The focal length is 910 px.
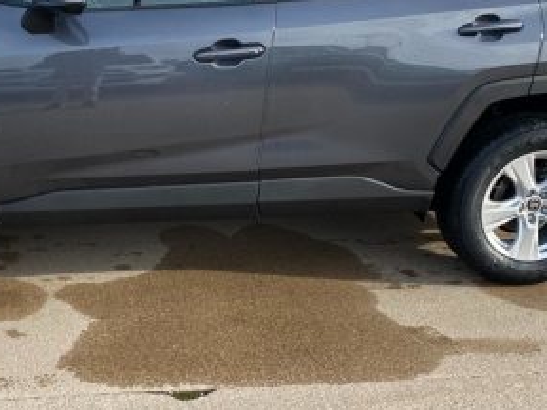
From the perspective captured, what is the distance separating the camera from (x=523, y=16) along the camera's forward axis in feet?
12.9

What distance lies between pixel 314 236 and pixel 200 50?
1.51 meters

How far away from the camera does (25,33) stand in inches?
137

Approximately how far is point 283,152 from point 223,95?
1.21 feet

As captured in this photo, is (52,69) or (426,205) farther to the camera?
(426,205)

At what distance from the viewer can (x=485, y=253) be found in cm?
420

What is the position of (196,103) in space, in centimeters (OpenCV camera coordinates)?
(-31, -41, 368)

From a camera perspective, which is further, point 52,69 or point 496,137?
point 496,137

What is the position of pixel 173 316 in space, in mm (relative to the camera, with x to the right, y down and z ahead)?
(-424, 470, 3862)

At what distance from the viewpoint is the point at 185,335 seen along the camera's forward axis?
3710mm

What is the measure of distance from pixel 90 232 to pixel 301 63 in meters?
1.60

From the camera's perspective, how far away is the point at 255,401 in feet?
10.7

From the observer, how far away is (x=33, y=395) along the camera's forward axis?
3.21 metres

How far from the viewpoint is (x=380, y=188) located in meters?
4.05

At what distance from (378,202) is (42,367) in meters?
1.62

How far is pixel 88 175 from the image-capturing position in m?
3.71

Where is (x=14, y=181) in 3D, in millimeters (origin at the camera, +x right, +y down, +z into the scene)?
(-1062, -97, 3664)

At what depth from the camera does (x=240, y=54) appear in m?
3.65

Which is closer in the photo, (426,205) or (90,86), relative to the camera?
(90,86)

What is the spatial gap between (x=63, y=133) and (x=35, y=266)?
3.01 feet

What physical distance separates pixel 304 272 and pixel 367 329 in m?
0.60
